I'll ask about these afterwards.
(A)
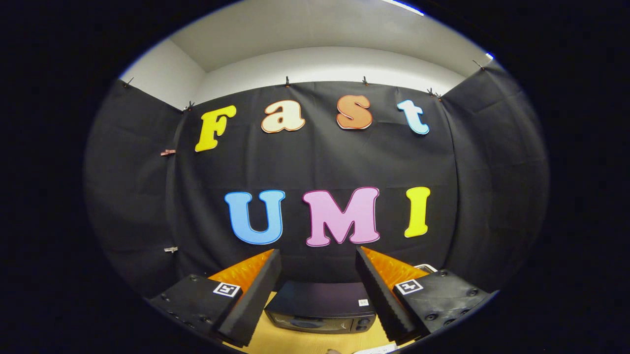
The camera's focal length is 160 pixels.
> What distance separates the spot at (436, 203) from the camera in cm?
73.3 cm
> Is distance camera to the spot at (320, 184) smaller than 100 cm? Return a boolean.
True
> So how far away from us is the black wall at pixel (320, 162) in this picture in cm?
76.1 cm
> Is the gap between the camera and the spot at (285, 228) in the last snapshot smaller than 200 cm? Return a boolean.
True
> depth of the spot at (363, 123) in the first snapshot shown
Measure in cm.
78.5 cm
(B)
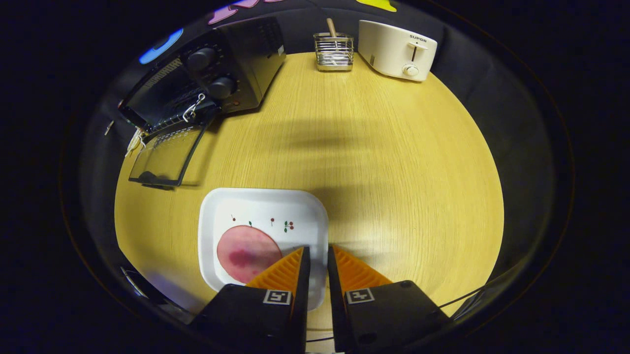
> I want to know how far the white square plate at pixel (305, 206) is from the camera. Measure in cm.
17.0 cm
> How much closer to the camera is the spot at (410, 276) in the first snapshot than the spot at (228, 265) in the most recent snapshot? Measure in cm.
7.8 cm
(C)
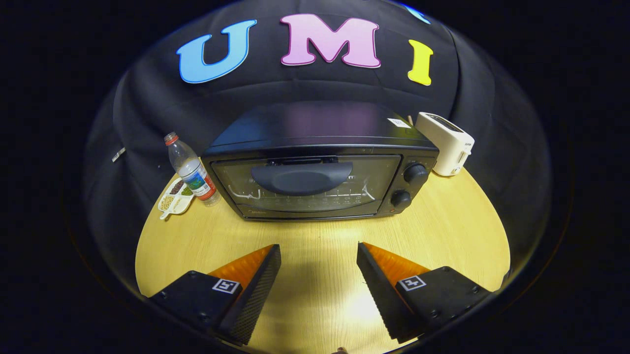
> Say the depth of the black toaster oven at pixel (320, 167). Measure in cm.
15.8 cm
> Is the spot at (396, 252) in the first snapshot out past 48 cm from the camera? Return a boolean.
True
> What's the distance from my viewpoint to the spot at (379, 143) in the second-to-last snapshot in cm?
19.4 cm
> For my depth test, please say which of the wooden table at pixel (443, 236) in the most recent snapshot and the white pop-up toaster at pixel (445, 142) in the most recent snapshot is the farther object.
The white pop-up toaster
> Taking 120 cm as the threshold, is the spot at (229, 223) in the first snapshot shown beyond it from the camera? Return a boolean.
False
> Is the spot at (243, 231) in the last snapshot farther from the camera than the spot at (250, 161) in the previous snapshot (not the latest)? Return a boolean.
True
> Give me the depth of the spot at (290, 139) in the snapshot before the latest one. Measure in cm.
20.3 cm
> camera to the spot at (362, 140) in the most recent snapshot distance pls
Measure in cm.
15.8 cm
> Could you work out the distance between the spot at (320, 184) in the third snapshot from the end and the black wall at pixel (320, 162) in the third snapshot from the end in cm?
12.1 cm
